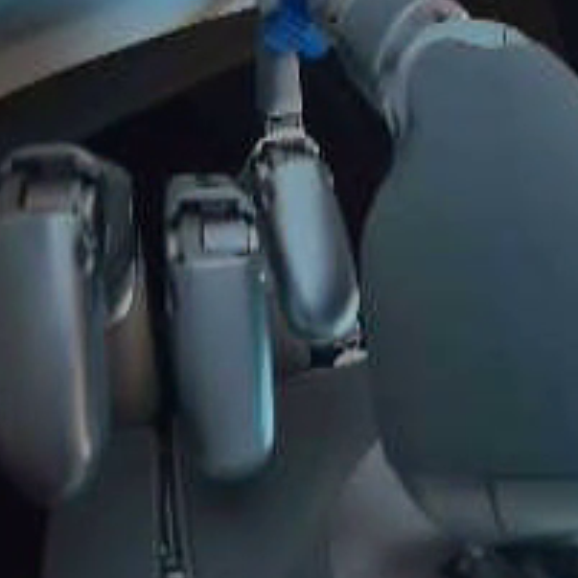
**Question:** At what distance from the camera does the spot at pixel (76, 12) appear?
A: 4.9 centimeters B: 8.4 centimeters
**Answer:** B

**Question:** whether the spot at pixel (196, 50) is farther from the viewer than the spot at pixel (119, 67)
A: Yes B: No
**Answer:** A

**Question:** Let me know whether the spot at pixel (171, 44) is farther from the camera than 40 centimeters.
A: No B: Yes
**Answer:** A

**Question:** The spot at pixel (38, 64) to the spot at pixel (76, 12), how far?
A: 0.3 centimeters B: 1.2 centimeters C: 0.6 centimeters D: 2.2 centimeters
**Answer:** D

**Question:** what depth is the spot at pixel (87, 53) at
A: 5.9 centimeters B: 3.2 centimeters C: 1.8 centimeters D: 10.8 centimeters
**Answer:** D

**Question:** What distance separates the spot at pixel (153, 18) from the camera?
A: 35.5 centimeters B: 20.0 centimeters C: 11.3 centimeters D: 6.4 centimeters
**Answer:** C

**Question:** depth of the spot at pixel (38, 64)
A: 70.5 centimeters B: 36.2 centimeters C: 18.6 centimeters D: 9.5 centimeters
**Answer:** D

